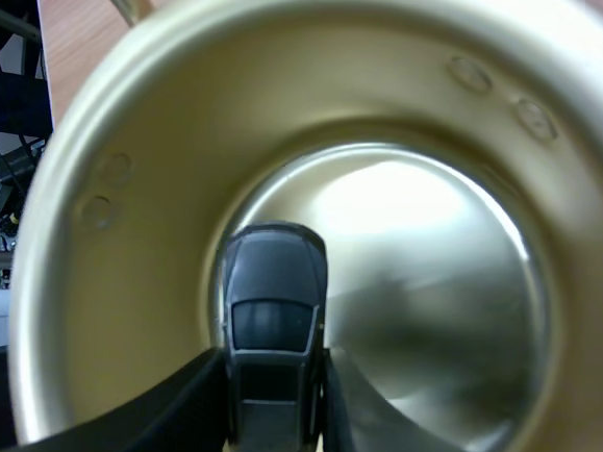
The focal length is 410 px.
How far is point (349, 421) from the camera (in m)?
0.073
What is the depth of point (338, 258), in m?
0.134
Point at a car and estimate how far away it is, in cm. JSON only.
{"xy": [272, 345], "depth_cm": 9.8}
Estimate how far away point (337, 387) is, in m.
0.090
